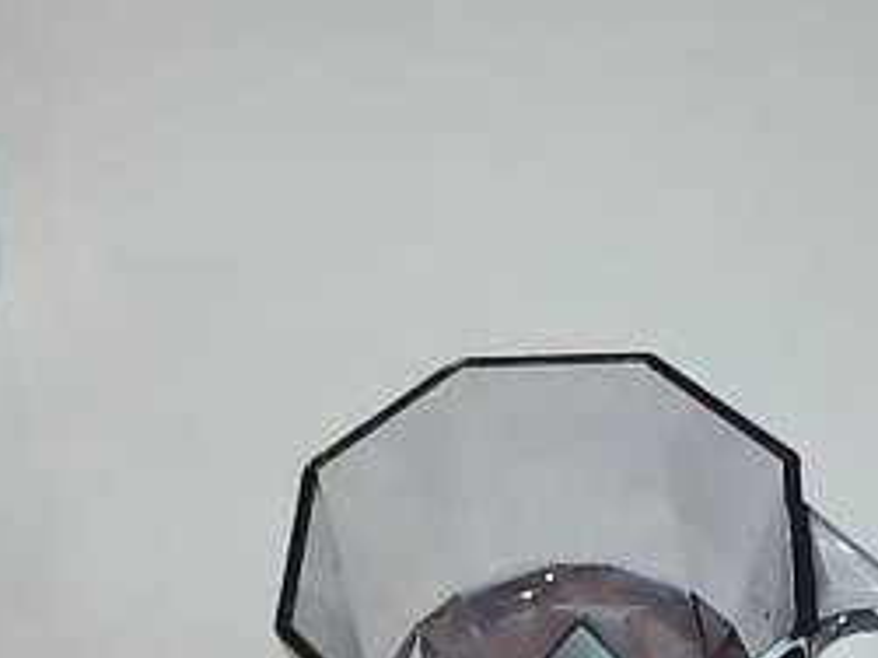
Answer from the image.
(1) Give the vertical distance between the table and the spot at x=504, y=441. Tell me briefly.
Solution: Its height is 3.6 in.
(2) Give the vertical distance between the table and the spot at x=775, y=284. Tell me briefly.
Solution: Its height is 0.0 in.
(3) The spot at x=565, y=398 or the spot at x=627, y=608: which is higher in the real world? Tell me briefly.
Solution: The spot at x=565, y=398 is higher.
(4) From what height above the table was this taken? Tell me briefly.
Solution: The camera is at 11.3 in.
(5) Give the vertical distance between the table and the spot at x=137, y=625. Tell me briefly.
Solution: It's 0.0 in up.
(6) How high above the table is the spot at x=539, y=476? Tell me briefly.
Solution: It's 3.2 in up.
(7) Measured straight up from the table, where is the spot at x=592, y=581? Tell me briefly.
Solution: It's 2.0 in up.
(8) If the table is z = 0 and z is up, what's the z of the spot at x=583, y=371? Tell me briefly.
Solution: It's 4.1 in up.
